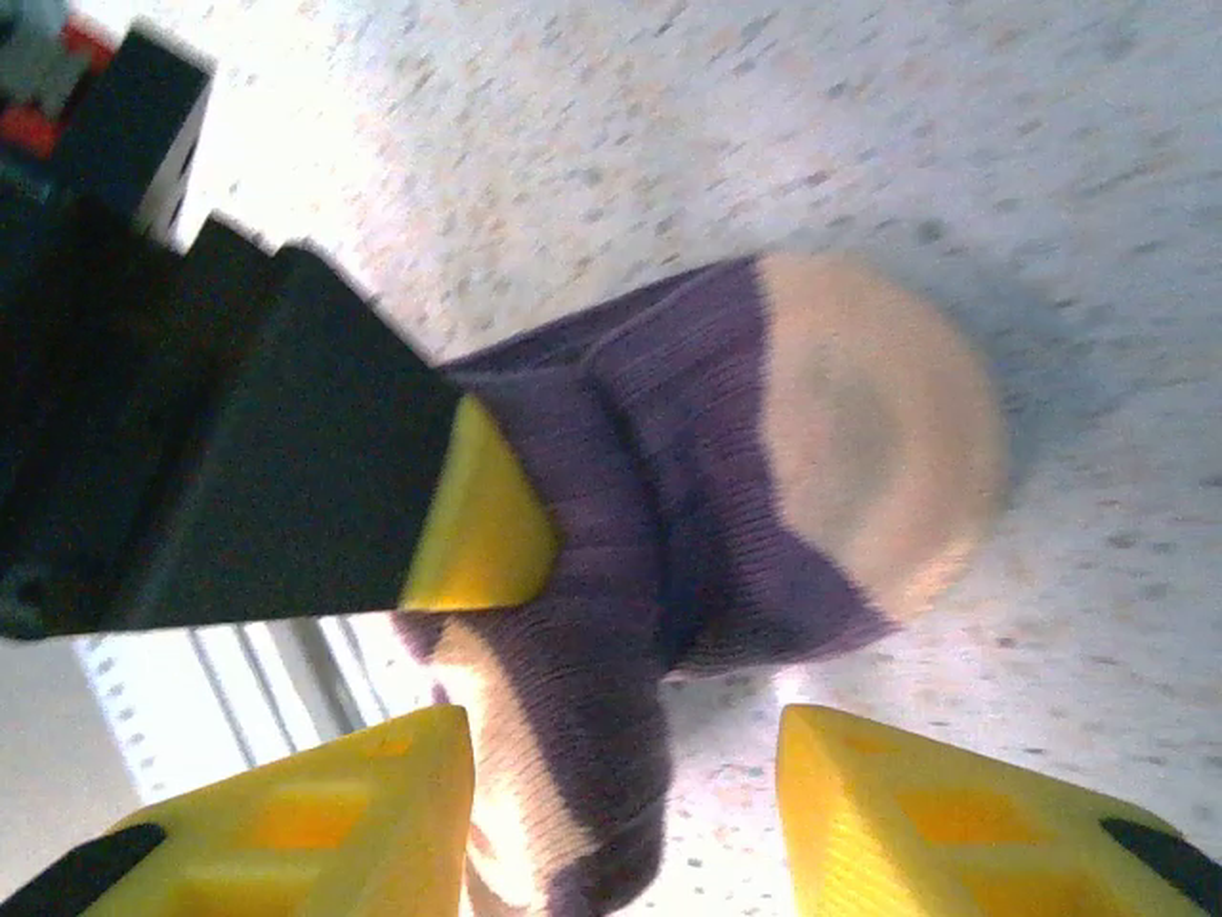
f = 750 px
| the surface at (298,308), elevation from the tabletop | 0.075 m |
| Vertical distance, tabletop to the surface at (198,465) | 0.092 m |
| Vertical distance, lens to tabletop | 0.148 m |
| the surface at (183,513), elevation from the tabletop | 0.096 m |
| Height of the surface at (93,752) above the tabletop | 0.000 m |
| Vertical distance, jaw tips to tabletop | 0.075 m |
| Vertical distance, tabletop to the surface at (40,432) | 0.104 m |
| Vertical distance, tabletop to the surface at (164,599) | 0.101 m |
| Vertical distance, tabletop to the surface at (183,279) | 0.084 m |
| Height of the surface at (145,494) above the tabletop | 0.095 m |
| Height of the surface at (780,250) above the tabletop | 0.000 m |
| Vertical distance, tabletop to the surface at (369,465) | 0.072 m |
